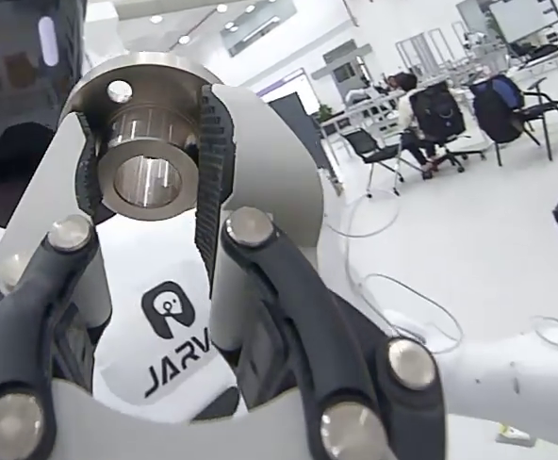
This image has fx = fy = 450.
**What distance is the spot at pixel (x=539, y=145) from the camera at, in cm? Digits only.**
362.8

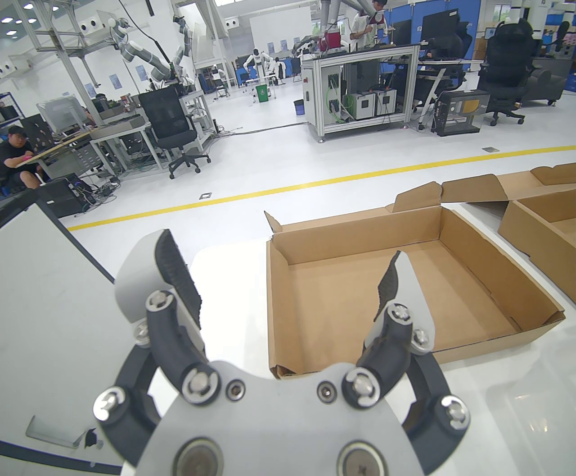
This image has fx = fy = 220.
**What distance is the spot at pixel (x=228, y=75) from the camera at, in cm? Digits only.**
595.6

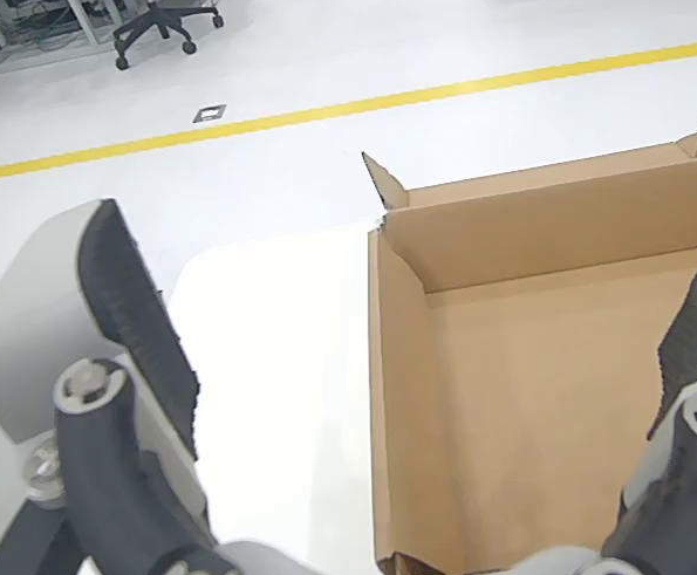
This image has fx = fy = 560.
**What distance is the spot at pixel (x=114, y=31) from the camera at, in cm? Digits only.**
326.2

